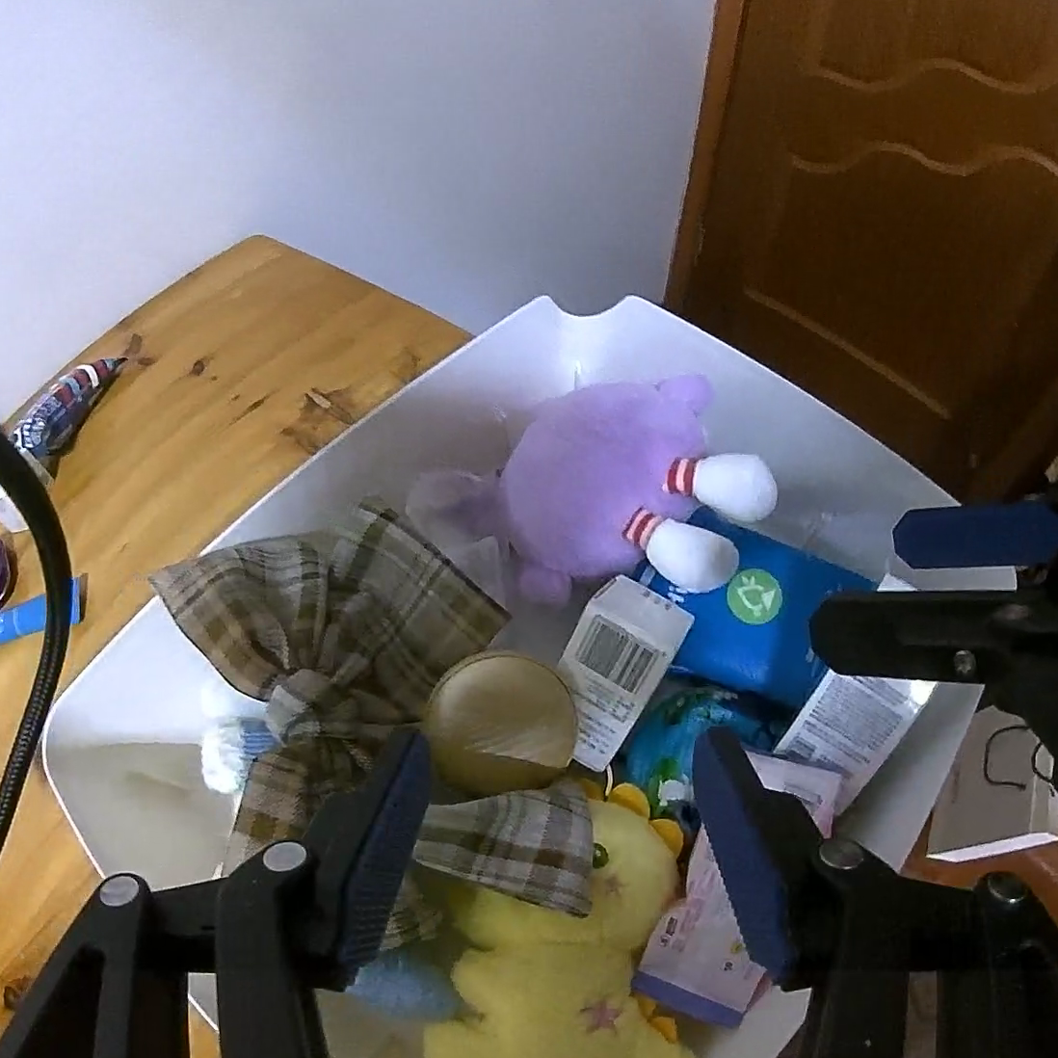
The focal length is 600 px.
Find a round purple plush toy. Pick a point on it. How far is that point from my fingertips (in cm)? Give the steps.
Where the fingertips would meet: at (559, 746), depth ≈ 13.1 cm
Round purple plush toy: at (600, 486), depth ≈ 22.0 cm
Forward = object depth - fingertip depth = 22.0 - 13.1 = 8.9 cm
Right of the fingertips ≈ 1.5 cm
Down from the fingertips ≈ -7.4 cm
Total distance = √(forward² + right² + down²) = √(8.9² + 1.5² + (-7.4)²) = 11.7 cm
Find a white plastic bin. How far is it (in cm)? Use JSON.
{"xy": [123, 729], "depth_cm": 17.3}
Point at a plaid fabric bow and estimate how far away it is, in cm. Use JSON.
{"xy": [343, 625], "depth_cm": 19.4}
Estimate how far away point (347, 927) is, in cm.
6.7
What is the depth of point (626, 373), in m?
0.275
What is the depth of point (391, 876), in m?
0.087
